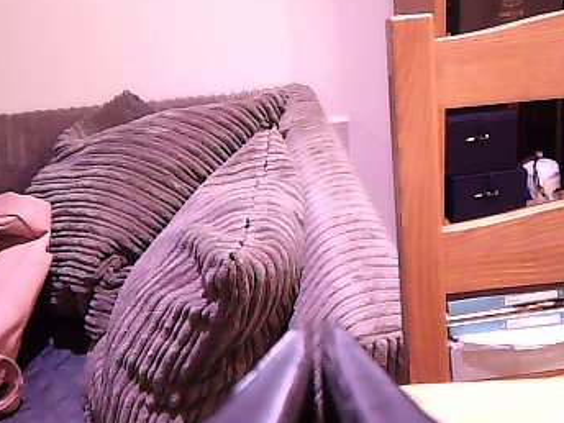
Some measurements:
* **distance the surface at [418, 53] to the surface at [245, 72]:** 36.5 in
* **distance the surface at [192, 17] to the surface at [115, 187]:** 21.7 in
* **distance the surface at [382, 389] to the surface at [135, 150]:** 33.5 in
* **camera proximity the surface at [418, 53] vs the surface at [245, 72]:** The surface at [418, 53]
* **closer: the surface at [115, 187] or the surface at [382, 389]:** The surface at [382, 389]
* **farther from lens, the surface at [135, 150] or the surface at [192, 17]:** The surface at [192, 17]
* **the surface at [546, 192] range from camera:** 52.0 in
